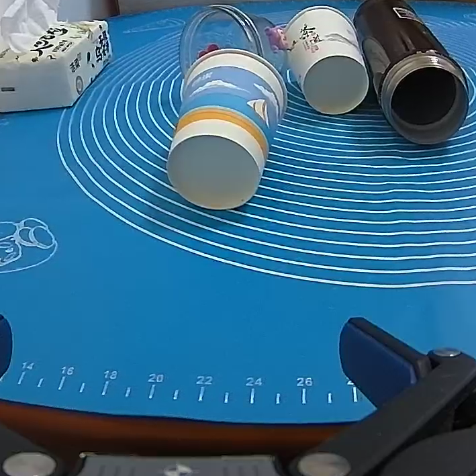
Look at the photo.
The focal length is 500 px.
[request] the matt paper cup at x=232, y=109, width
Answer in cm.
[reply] Just about 5.2 centimetres.
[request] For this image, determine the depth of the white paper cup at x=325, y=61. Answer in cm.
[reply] The depth is 33.7 centimetres.
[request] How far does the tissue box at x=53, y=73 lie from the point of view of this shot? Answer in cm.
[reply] The camera is 42.7 centimetres from the tissue box at x=53, y=73.
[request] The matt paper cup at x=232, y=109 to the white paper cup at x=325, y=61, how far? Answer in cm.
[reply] My estimate is 11.6 centimetres.
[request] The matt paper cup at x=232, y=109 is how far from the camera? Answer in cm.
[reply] The depth is 26.5 centimetres.
